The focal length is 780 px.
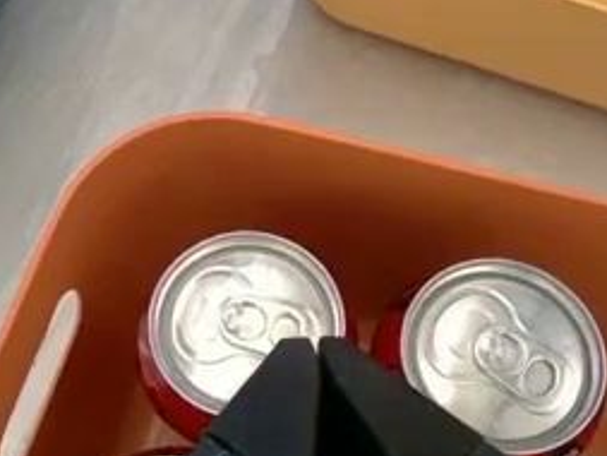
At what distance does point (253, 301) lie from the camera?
0.727 ft

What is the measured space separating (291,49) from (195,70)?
0.05 meters

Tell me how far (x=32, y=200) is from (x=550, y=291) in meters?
0.25

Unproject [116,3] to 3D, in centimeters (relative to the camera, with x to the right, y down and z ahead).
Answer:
(-10.6, -12.6, 42.8)

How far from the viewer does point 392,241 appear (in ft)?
0.91

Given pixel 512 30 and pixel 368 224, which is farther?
pixel 512 30

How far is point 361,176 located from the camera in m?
0.25

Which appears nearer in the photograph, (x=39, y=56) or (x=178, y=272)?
(x=178, y=272)

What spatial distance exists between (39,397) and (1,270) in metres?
0.13

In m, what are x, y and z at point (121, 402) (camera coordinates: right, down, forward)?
(-0.075, 0.072, 0.312)

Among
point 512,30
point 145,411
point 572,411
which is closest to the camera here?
point 572,411

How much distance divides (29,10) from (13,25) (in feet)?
0.04

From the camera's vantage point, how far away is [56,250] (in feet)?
0.77

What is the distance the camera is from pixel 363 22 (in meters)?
0.41

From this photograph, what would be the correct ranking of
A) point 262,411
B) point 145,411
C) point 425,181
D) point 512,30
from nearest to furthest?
point 262,411 → point 425,181 → point 145,411 → point 512,30

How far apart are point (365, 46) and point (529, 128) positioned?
9.4cm

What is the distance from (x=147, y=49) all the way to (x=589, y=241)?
255mm

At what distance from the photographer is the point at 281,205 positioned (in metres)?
0.27

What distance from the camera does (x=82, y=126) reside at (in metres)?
0.39

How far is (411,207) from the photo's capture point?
10.28 inches

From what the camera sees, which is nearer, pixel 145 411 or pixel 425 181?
pixel 425 181

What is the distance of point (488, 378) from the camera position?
0.725 ft

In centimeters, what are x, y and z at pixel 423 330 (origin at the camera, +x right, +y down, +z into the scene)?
(3.3, 2.9, 22.6)
